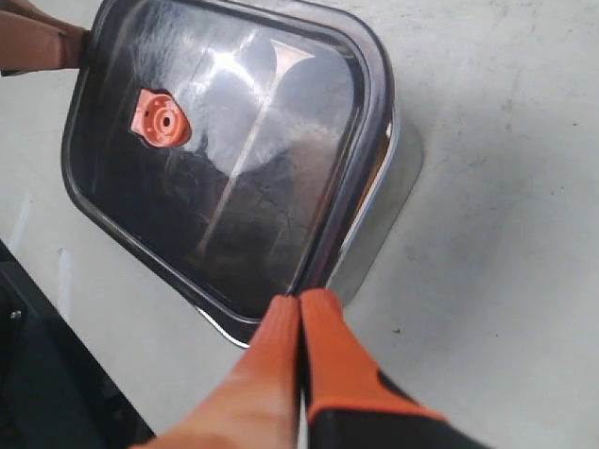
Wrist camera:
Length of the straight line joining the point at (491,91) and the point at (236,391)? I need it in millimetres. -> The point at (236,391) lies at a distance from the point at (491,91) of about 209 millimetres.
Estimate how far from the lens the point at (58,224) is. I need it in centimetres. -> The point at (58,224) is at a depth of 46.1 centimetres.
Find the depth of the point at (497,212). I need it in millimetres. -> The point at (497,212) is at a depth of 225 millimetres.
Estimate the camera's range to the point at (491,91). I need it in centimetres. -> The distance from the camera to the point at (491,91) is 23.0 centimetres.
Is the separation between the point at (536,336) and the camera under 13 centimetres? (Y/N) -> N
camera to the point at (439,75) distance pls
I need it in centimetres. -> The point at (439,75) has a depth from the camera of 24.7 centimetres.
